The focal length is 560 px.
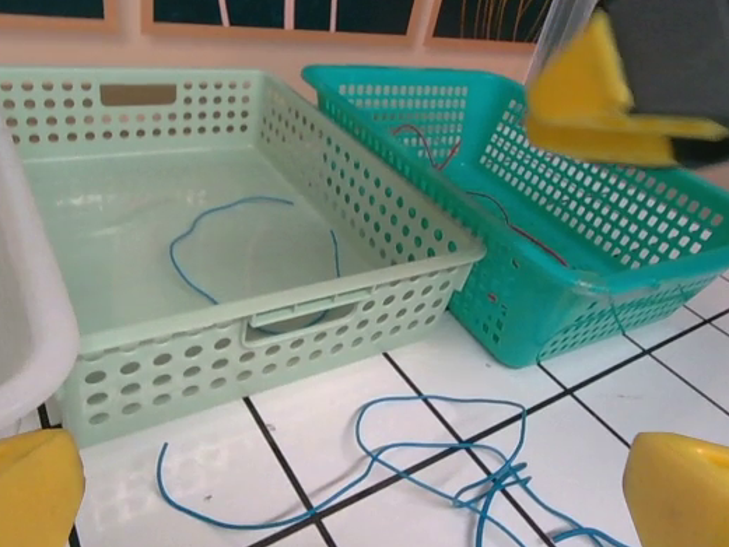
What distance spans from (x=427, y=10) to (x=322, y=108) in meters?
0.279

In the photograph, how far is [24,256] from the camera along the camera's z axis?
0.218 metres

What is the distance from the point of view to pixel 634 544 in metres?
0.289

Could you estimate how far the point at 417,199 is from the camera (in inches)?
15.09

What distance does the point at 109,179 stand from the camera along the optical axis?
0.466m

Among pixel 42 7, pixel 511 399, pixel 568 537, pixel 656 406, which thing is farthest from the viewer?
pixel 42 7

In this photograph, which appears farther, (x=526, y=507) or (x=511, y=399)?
(x=511, y=399)

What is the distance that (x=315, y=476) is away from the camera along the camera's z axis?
286 millimetres

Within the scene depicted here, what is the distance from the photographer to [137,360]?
244 mm

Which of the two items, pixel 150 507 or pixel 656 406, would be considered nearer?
pixel 150 507

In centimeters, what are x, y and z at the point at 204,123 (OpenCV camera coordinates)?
(-15.6, -14.7, 53.2)

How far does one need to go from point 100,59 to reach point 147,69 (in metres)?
0.055

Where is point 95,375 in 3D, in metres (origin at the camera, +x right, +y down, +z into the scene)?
(-0.116, 0.044, 0.236)

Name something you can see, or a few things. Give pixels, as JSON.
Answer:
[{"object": "reddish cable", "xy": [542, 245]}]

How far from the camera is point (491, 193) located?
0.601 meters

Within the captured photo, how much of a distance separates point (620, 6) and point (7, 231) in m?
0.252

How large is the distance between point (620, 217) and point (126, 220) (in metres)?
0.430

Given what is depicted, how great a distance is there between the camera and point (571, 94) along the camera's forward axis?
19.1cm
